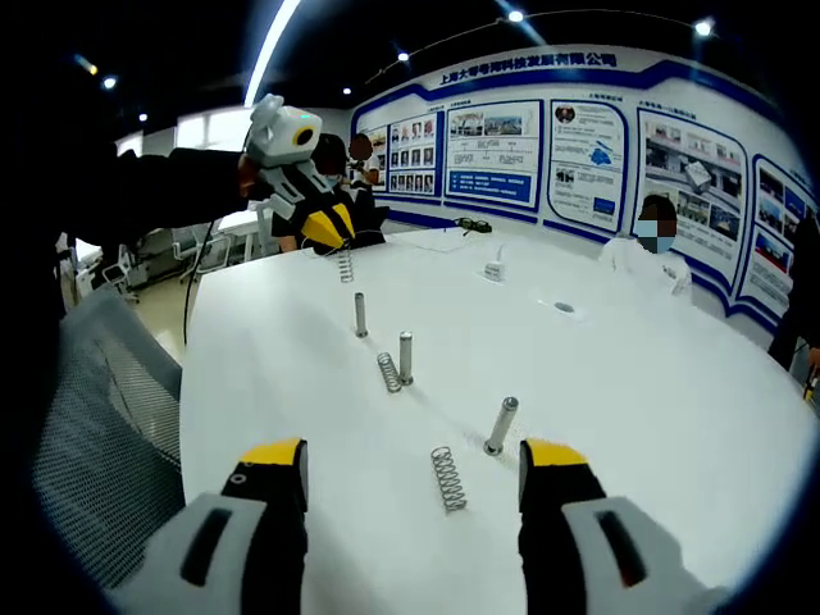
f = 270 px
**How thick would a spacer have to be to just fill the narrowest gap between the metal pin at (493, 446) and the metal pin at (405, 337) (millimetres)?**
101

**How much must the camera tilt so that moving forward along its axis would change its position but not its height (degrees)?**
26

